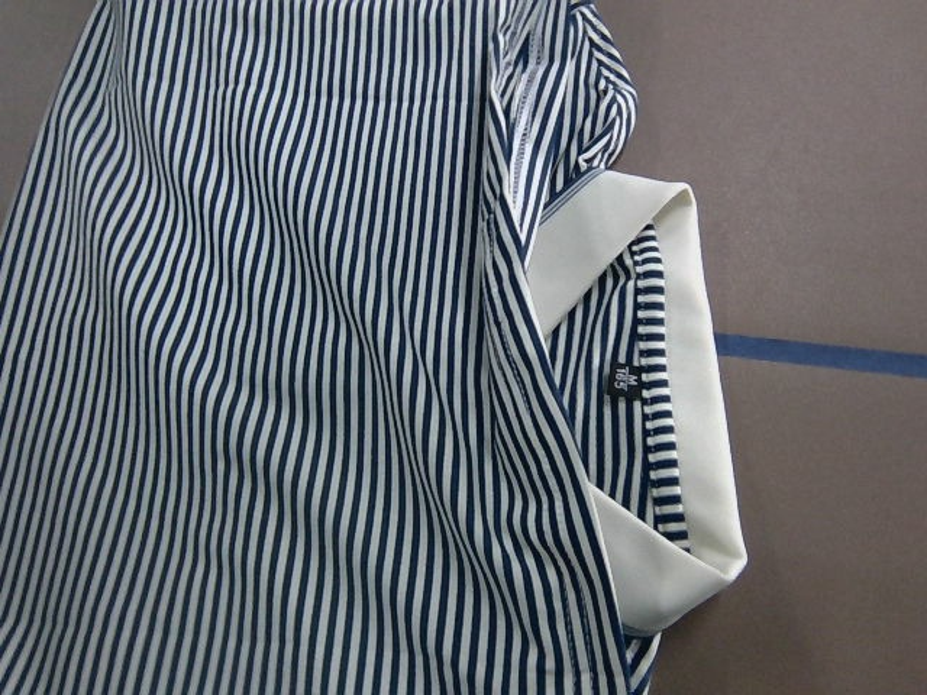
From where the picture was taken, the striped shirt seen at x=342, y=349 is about 0.288m away.
